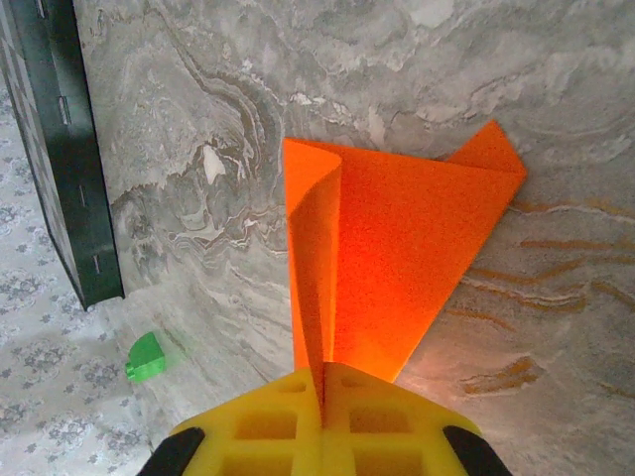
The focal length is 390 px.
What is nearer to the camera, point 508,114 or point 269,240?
point 508,114

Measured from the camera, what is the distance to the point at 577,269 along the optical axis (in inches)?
2.96

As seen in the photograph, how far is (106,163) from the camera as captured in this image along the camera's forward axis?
35.0 cm

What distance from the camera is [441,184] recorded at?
0.089 m

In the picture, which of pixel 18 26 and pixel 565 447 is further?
pixel 18 26

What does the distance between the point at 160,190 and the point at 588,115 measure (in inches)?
9.48

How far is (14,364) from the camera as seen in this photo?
1.823ft

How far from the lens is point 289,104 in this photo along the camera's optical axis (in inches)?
5.09

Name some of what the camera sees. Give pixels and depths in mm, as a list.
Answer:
- paper [397,248]: 103 mm

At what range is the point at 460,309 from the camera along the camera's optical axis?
0.324 ft

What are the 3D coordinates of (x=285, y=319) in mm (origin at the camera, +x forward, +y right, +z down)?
(171, -15, 36)

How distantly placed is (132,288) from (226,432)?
38.9 centimetres

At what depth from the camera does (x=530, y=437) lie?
3.66 inches

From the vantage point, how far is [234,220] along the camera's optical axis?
18.3 cm

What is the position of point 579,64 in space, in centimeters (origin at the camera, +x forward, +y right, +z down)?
(6.6, 4.5, -3.0)

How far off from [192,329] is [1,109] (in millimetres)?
582

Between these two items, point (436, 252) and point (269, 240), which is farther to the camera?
point (269, 240)

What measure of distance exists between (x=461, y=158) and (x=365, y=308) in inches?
2.05
